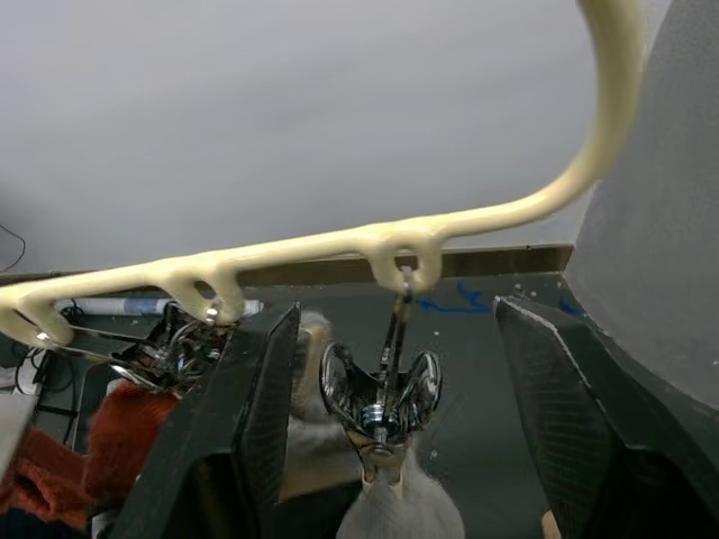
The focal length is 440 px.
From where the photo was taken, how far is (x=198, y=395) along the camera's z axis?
0.067 m

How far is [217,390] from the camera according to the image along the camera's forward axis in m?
0.067

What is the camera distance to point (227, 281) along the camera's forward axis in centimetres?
10.7

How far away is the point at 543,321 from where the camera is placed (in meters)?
0.084

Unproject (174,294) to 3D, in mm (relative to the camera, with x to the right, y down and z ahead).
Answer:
(-49, 6, 111)

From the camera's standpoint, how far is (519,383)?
0.094 metres

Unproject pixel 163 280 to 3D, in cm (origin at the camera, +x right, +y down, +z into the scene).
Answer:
(-5.0, 0.3, 10.7)

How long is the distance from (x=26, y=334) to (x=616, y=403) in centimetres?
14.6

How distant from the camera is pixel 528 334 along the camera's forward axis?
3.52 inches

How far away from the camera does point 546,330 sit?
0.267 feet

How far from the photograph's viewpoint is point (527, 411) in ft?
0.293

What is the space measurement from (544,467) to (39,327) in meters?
0.132
